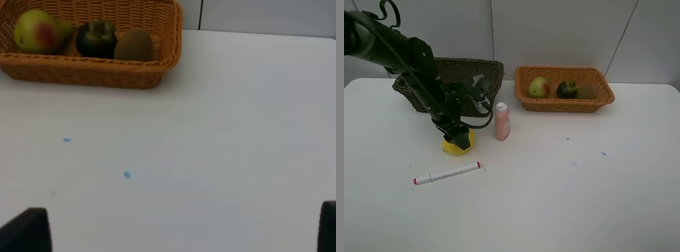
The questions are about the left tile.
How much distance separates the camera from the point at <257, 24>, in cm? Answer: 70.8 cm
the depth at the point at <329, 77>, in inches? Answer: 25.1 in
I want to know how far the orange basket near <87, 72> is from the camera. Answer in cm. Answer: 54.7 cm
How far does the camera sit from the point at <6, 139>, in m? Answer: 0.507 m
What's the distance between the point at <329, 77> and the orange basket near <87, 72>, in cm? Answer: 42.5 cm
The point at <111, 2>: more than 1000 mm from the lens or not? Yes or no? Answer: no
